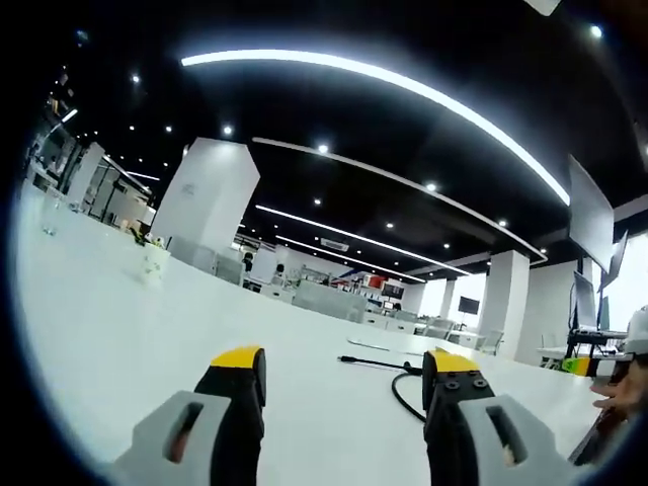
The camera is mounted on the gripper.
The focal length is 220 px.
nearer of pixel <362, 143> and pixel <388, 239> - Pixel <362, 143>.
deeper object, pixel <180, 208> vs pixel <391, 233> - Pixel <391, 233>.
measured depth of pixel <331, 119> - 246 cm.
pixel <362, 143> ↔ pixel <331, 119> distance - 57 cm.
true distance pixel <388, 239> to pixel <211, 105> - 501 cm.
